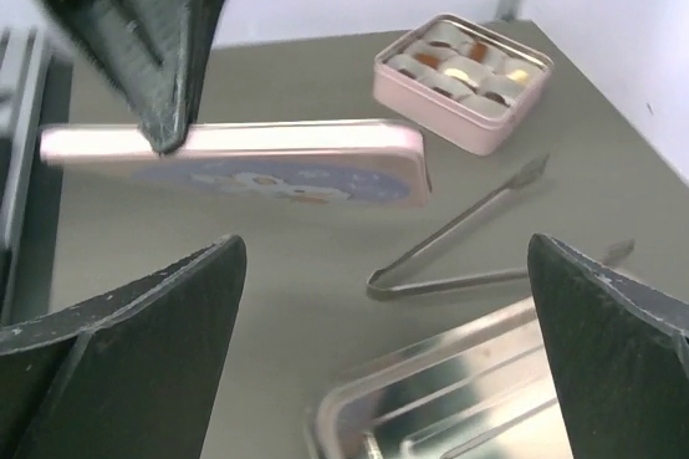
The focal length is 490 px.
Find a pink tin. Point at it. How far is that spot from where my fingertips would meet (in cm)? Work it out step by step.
Where the fingertips would meet: pixel (385, 249), depth ≈ 14.9 cm
Pink tin: pixel (454, 76), depth ≈ 65.1 cm
Forward = object depth - fingertip depth = 65.1 - 14.9 = 50.2 cm
Right of the fingertips ≈ 7.9 cm
Down from the fingertips ≈ -16.3 cm
Straight-line distance = √(forward² + right² + down²) = √(50.2² + 7.9² + (-16.3)²) = 53.4 cm
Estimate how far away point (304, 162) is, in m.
0.216
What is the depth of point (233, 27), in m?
0.746
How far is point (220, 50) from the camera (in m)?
0.682
